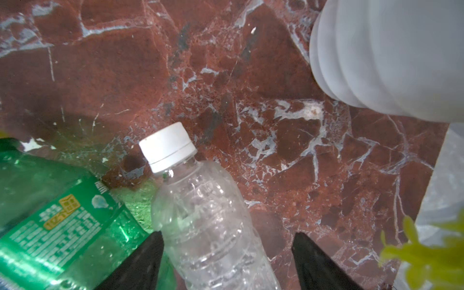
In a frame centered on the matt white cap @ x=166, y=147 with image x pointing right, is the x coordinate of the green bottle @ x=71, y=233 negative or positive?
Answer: negative
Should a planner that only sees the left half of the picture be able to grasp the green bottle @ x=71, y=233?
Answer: yes
